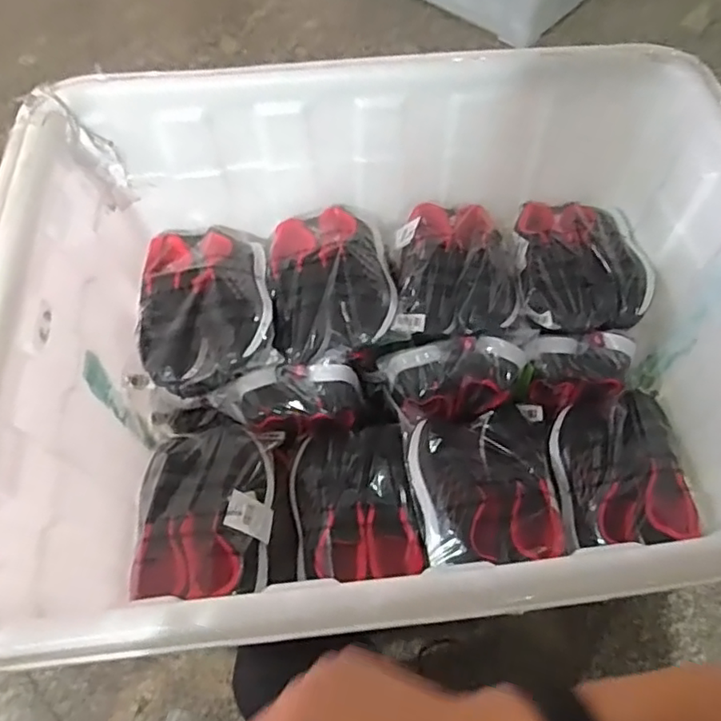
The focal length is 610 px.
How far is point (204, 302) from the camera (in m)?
0.931
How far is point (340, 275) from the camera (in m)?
0.934
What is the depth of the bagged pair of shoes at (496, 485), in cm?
89.2
